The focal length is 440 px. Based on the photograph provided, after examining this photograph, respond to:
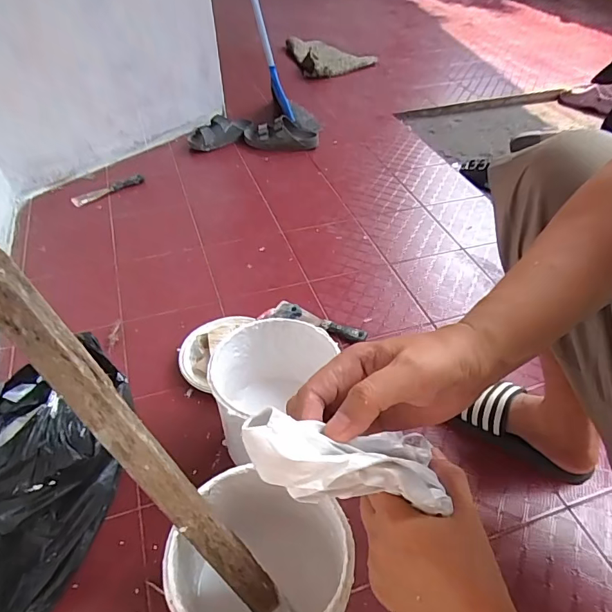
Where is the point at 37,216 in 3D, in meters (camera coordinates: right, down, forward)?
(-0.740, -0.243, 1.224)

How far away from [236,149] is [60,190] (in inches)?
21.84

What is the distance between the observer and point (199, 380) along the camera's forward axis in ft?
2.526

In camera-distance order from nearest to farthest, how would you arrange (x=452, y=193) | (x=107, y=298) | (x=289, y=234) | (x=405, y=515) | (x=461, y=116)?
(x=405, y=515) → (x=107, y=298) → (x=289, y=234) → (x=452, y=193) → (x=461, y=116)

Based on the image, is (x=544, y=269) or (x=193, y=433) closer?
(x=544, y=269)

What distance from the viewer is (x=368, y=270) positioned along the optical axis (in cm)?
103.0

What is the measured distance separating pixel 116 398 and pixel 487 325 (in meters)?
0.319

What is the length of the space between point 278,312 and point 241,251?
0.285 metres

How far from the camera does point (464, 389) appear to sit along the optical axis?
279 millimetres

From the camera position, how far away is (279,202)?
1246 millimetres

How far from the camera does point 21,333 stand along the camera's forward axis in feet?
1.172

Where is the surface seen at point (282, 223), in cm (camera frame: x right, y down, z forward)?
(-6.3, -21.3, 116.8)

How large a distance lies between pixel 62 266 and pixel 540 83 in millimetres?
1944

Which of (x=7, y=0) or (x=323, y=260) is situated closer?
(x=323, y=260)

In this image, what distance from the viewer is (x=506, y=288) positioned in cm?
31.1

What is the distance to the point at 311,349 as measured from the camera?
2.190ft

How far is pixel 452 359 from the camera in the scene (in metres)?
0.265

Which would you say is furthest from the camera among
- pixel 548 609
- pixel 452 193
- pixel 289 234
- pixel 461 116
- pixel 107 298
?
pixel 461 116

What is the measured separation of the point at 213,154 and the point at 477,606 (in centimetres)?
146.8

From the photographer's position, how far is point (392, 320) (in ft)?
2.983

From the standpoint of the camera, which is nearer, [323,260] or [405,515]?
[405,515]

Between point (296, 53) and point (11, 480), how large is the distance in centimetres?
236.8

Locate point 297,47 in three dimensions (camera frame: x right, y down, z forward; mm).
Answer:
(-44, -1313, 2360)
